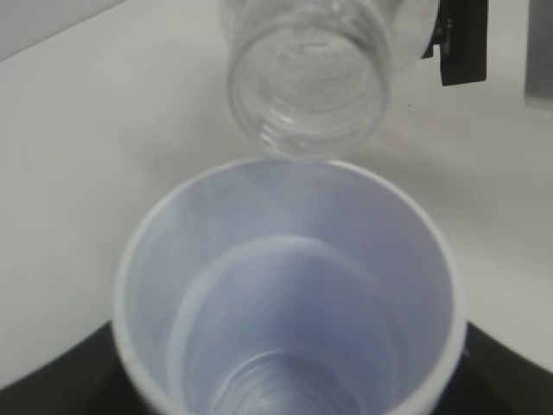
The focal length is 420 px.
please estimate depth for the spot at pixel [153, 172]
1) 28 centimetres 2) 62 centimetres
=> 1
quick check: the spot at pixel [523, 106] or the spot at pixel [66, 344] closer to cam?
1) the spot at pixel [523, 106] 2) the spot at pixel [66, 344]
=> 2
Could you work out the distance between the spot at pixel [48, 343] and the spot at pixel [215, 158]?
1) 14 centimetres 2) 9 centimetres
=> 1
